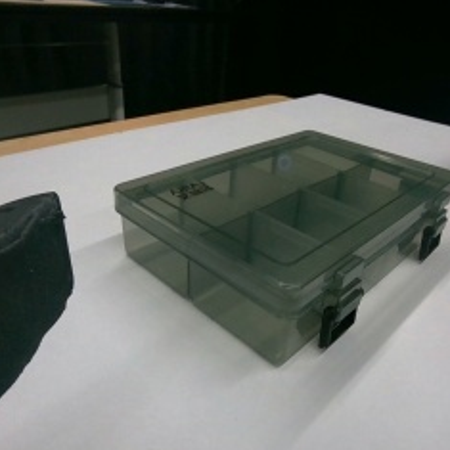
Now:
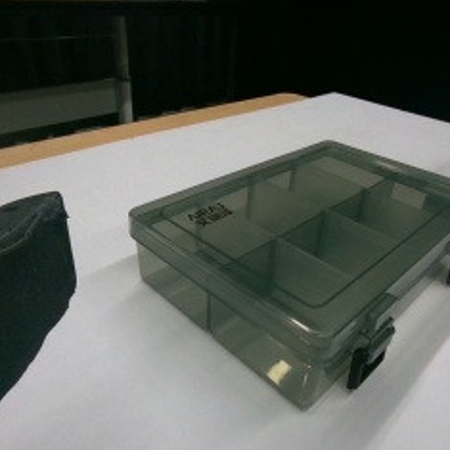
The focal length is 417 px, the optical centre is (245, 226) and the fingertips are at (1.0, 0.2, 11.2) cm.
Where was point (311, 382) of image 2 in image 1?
[282, 334]
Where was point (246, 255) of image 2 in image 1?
[225, 224]
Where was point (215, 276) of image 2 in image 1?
[194, 241]
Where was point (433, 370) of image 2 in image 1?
[402, 333]
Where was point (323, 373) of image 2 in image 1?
[294, 325]
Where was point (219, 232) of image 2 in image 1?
[201, 205]
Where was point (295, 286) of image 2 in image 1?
[269, 248]
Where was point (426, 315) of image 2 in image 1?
[397, 287]
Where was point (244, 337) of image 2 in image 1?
[223, 303]
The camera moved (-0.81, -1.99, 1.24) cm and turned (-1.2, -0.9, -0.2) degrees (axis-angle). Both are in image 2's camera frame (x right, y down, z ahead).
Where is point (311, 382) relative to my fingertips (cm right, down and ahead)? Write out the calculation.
In image 1: (282, 334)
Lens distortion: small
Without the rotation = (282, 334) rotated by (1.2, 0.9, 0.2) degrees = (288, 325)
Parallax in y = 325 - 382 = -57 px
Pixels from centre = 325 - 226 = 99 px
Depth = (focal length × move down - pixels from centre × move ahead) / parallax = (417 × (-1.99) - 99 × 1.24) / (-57) = (-829.83 - 122.76) / (-57) = -952.59 / (-57) = 16.7 cm
Right of the camera = (x - centre x) × depth / focal length = (311 - 245) × 16.7 / 417 = 2.6 cm
Down from the camera = (y - centre y) × depth / focal length = (382 - 226) × 16.7 / 417 = 6.2 cm
Offset = (right, down, depth) - fingertips = (2.6, 6.2, 16.7) - (1.0, 0.2, 11.2) = (1.6, 6.0, 5.5) cm
Between the fingers? no
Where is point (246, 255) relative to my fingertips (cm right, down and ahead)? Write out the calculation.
In image 1: (225, 224)
Lens distortion: small
Without the rotation = (225, 224) rotated by (1.2, 0.9, 0.2) degrees = (232, 215)
Parallax in y = 215 - 255 = -40 px
Pixels from centre = 215 - 226 = -11 px
Depth = (focal length × move down - pixels from centre × move ahead) / parallax = (417 × (-1.99) - (-11) × 1.24) / (-40) = (-829.83 - (-13.64)) / (-40) = -816.19 / (-40) = 20.4 cm
Right of the camera = (x - centre x) × depth / focal length = (246 - 245) × 20.4 / 417 = 0.0 cm
Down from the camera = (y - centre y) × depth / focal length = (255 - 226) × 20.4 / 417 = 1.4 cm
Offset = (right, down, depth) - fingertips = (0.0, 1.4, 20.4) - (1.0, 0.2, 11.2) = (-1.0, 1.2, 9.2) cm
Between the fingers? no
